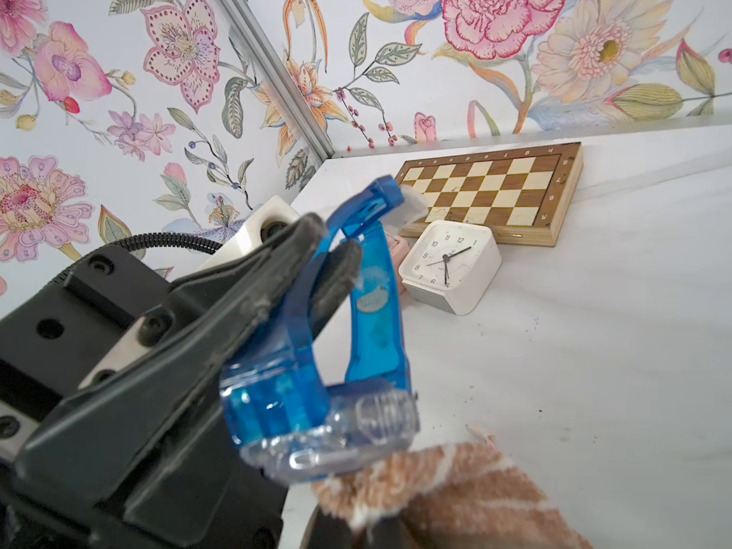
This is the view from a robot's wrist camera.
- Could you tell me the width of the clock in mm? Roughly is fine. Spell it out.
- ninety-four millimetres
